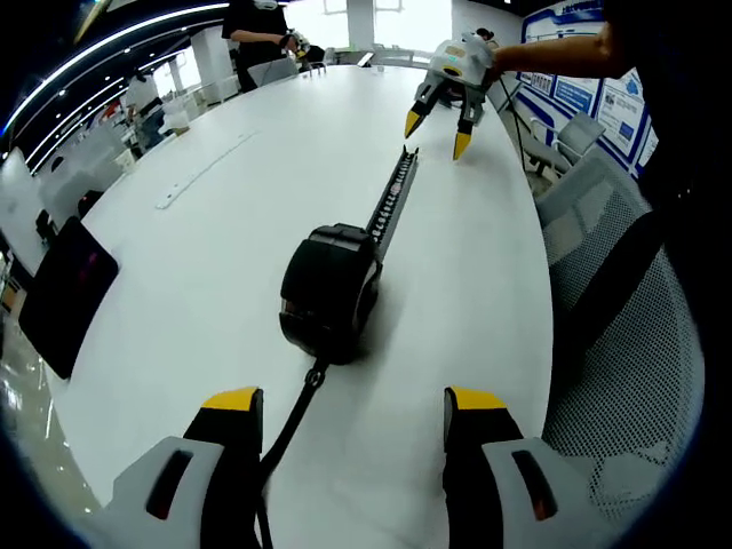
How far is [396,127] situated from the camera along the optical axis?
0.44m

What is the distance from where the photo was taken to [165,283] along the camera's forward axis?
9.01 inches

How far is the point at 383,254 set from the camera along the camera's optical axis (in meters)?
0.24

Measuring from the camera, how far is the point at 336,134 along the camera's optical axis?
414 mm

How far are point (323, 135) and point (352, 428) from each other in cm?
47.6

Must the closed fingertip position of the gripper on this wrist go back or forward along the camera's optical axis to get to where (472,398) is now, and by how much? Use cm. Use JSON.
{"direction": "back", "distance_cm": 2.6}

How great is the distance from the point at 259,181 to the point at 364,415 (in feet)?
1.12

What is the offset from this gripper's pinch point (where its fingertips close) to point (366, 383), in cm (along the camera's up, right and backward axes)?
(-2.1, 0.2, -5.7)

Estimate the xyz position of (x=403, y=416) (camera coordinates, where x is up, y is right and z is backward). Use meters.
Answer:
(-0.104, 0.033, -0.159)

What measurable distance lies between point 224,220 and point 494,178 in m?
0.41

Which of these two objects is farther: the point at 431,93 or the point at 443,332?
the point at 431,93

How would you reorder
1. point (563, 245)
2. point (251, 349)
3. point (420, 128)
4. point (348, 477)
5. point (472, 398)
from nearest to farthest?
point (472, 398)
point (348, 477)
point (251, 349)
point (563, 245)
point (420, 128)

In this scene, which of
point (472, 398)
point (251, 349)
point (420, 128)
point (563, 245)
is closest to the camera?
point (472, 398)

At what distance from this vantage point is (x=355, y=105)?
54.0 cm

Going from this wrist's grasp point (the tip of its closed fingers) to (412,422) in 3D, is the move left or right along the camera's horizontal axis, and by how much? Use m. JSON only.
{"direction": "right", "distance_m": 0.037}

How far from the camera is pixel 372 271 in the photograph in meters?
0.15

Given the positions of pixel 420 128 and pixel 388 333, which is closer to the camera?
pixel 388 333

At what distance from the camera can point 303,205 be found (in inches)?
11.30

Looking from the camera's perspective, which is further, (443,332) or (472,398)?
(443,332)

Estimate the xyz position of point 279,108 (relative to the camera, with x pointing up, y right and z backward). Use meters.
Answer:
(0.531, -0.247, -0.584)

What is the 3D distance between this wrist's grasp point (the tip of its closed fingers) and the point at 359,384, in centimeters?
6.0

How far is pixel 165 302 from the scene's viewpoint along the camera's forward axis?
0.21 m

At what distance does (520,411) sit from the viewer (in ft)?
0.50

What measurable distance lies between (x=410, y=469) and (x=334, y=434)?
6.5cm

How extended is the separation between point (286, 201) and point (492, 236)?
10.26 inches

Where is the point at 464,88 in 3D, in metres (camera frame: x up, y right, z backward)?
(0.286, 0.159, -0.252)

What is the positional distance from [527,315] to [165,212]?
54.5 centimetres
